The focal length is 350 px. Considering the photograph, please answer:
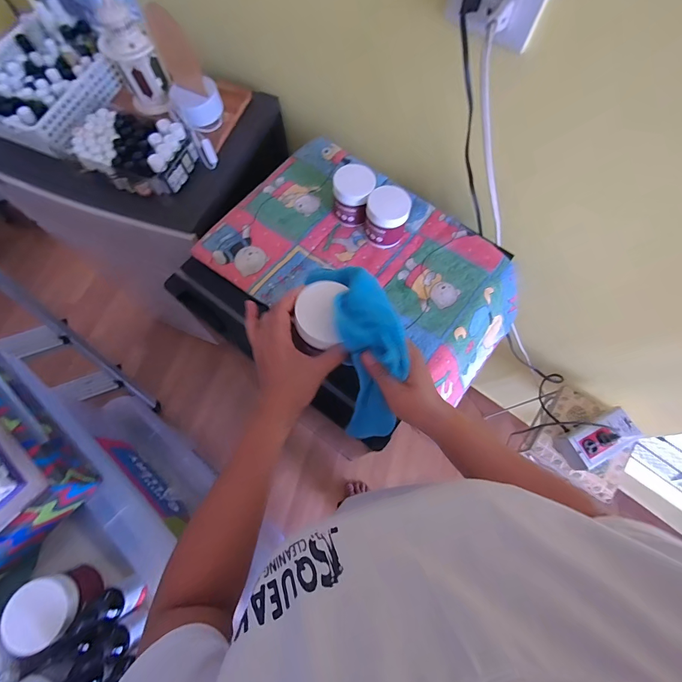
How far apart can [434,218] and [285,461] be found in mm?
997

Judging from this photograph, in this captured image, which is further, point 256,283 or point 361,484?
point 361,484

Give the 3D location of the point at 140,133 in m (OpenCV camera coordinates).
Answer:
(-0.381, -0.394, 0.656)

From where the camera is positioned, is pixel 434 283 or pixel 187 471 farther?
pixel 187 471

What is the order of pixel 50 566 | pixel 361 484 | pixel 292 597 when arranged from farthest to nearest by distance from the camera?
1. pixel 361 484
2. pixel 50 566
3. pixel 292 597

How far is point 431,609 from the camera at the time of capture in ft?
0.619

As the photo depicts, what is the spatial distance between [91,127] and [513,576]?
93.4cm

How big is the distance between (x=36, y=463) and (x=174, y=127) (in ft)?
1.962

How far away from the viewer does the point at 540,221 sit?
67.0cm

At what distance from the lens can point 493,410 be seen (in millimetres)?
1340

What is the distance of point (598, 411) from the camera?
2.862 ft

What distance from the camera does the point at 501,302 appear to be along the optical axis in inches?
25.17

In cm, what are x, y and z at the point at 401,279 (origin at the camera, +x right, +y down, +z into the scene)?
(10.7, -10.8, 60.7)

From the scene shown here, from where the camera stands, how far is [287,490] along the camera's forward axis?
125.1 centimetres

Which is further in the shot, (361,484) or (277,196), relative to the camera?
(361,484)

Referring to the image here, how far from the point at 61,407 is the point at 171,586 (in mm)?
426

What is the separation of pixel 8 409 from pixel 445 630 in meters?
0.581

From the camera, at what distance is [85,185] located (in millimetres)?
690

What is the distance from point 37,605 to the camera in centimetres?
40.7

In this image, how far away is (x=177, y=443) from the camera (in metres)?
0.939

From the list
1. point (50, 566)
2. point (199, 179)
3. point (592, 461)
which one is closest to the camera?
point (50, 566)

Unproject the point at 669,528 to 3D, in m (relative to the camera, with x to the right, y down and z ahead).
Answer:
(1.143, 0.651, 1.200)

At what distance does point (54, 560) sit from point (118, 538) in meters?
0.100
